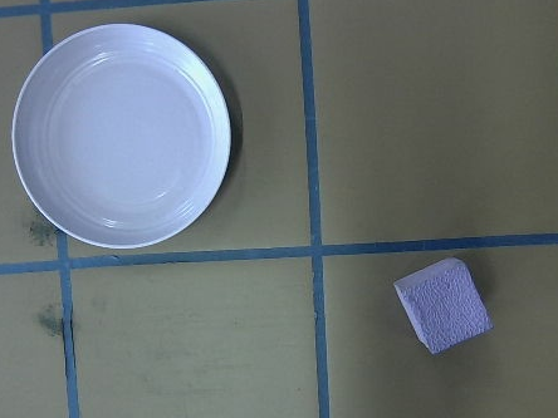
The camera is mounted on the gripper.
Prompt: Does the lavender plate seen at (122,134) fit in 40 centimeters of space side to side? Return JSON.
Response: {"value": true}

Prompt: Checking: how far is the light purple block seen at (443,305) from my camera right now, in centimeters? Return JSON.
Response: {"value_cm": 47.2}

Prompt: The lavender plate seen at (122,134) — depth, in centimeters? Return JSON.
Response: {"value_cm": 53.9}

